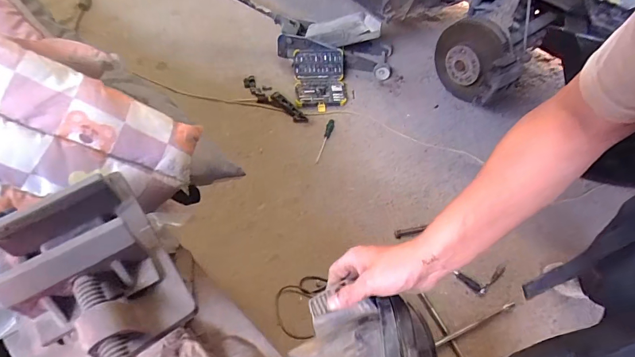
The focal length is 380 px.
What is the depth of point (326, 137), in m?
1.658
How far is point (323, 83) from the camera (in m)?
1.768
